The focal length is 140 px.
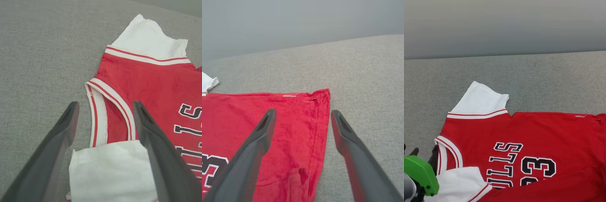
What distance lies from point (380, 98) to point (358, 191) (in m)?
0.21

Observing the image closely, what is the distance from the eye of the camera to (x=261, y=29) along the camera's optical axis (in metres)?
0.60

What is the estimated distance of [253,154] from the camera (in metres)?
0.07

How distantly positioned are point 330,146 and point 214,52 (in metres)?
0.80

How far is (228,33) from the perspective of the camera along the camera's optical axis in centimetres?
62.7

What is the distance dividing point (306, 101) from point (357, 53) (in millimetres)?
200

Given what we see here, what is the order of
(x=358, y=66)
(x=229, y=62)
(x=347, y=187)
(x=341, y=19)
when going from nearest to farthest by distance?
(x=347, y=187) < (x=358, y=66) < (x=229, y=62) < (x=341, y=19)

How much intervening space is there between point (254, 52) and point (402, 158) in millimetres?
714

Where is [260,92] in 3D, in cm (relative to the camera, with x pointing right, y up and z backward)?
(-8.8, 1.6, -28.2)

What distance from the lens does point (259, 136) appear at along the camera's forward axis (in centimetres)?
7.9

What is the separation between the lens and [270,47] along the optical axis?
666 millimetres

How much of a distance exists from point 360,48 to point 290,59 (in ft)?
0.61

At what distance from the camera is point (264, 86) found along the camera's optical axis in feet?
1.00

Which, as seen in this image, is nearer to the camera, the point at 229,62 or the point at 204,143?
the point at 204,143

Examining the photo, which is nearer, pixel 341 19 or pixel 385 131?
pixel 385 131

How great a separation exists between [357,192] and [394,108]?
0.21 m

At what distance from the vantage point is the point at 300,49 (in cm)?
41.4

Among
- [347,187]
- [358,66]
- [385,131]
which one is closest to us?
[347,187]

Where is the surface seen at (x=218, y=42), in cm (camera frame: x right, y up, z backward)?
(-42.5, 29.6, -66.8)

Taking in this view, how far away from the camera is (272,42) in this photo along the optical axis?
25.31 inches

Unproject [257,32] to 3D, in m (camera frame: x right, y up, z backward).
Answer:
(-0.208, 0.310, -0.612)

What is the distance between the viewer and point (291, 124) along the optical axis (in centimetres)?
22.8

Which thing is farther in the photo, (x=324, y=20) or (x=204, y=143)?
(x=324, y=20)
